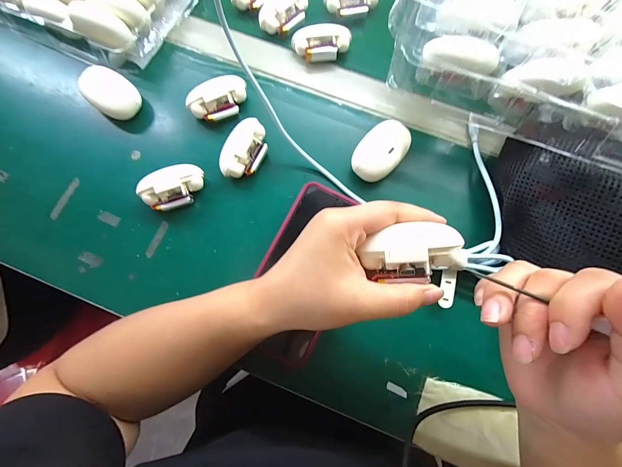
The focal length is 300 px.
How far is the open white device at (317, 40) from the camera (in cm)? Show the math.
Opposite edges: (291, 45), (351, 39)
True size ≈ 6.9 cm
Size in the image = sqrt((351 - 291)^2 + (45 - 39)^2) = 60 px
Depth = focal length * true size / size in the image = 300 * 6.9 / 60 = 34.5 cm
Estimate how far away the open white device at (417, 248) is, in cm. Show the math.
Opposite edges: (358, 248), (463, 247)
True size ≈ 6.8 cm
Size in the image = sqrt((463 - 358)^2 + (248 - 247)^2) = 105 px
Depth = focal length * true size / size in the image = 300 * 6.8 / 105 = 19.4 cm
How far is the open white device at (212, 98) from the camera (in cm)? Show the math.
Opposite edges: (186, 107), (246, 85)
True size ≈ 7.0 cm
Size in the image = sqrt((246 - 186)^2 + (107 - 85)^2) = 64 px
Depth = focal length * true size / size in the image = 300 * 7.0 / 64 = 32.8 cm
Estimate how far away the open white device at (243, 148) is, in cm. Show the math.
Opposite edges: (258, 120), (224, 176)
True size ≈ 6.9 cm
Size in the image = sqrt((258 - 224)^2 + (176 - 120)^2) = 66 px
Depth = focal length * true size / size in the image = 300 * 6.9 / 66 = 31.4 cm
